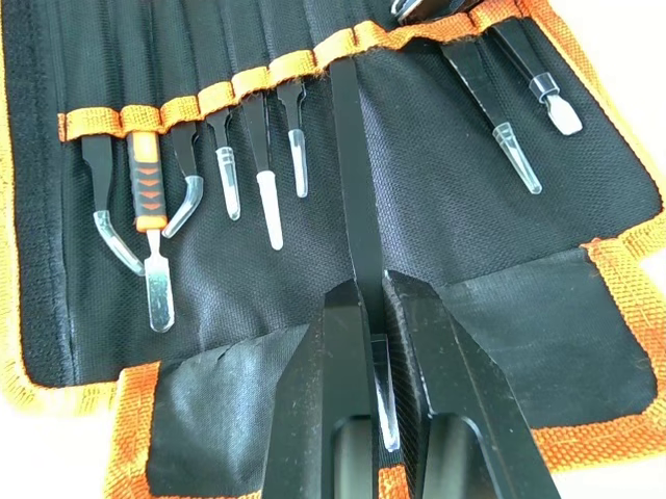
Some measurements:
Query: Which has the lower depth value, point (143,90) or point (599,124)?
Options: point (599,124) | point (143,90)
Result: point (599,124)
Query: What's the range from the camera to point (255,157)?
Options: 63 centimeters | 7 centimeters | 14 centimeters | 30 centimeters
Result: 14 centimeters
Query: How far is point (182,371) from where the picture was taken?
Options: 87 centimeters | 12 centimeters | 23 centimeters | 45 centimeters
Result: 12 centimeters
